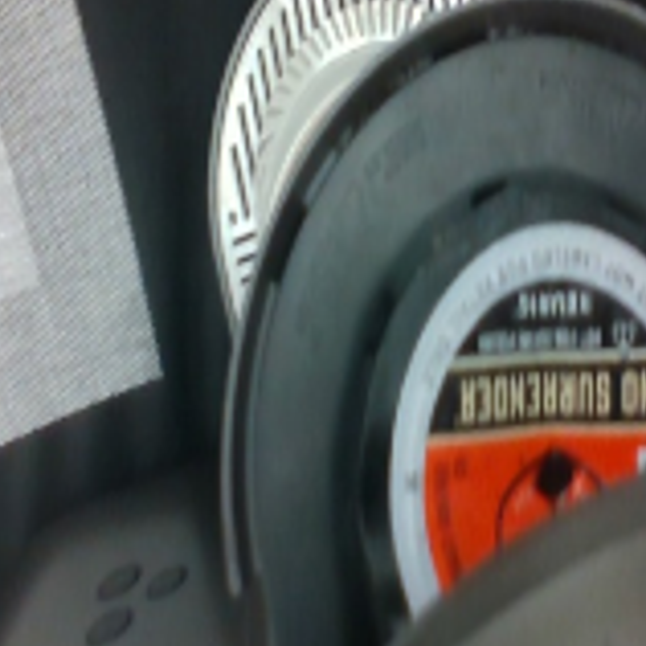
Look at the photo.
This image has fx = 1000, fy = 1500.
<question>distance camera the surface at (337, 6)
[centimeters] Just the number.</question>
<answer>39.3</answer>
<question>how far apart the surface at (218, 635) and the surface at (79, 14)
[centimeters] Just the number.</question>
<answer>18.5</answer>
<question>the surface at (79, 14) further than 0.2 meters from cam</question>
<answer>Yep</answer>
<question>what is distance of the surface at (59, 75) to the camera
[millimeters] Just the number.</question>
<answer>418</answer>
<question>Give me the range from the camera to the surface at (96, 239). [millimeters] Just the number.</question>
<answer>432</answer>
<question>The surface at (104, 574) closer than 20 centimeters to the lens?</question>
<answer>Nope</answer>
